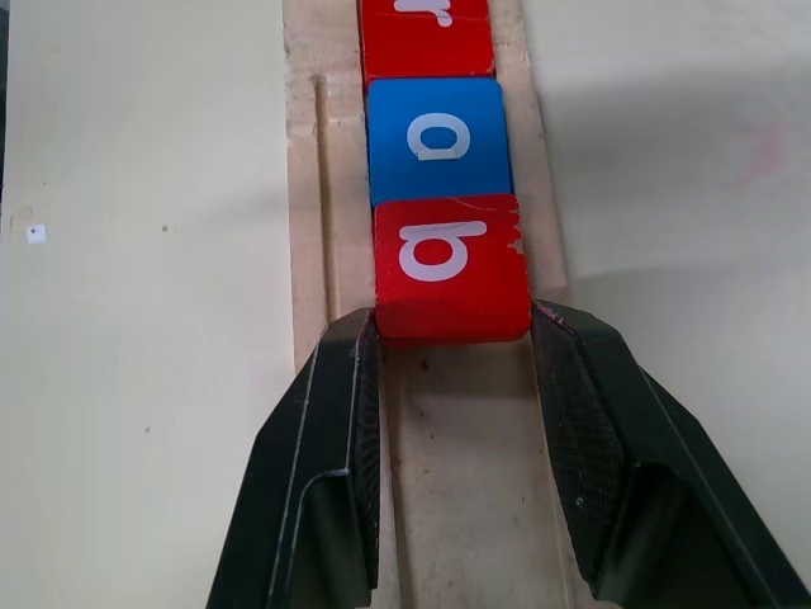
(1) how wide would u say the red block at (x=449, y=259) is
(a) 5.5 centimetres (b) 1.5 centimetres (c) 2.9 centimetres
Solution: c
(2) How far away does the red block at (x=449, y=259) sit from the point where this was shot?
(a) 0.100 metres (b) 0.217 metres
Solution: a
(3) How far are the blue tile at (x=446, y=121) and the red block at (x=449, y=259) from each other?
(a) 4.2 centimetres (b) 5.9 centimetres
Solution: a
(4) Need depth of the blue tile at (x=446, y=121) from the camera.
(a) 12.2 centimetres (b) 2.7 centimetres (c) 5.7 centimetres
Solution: a
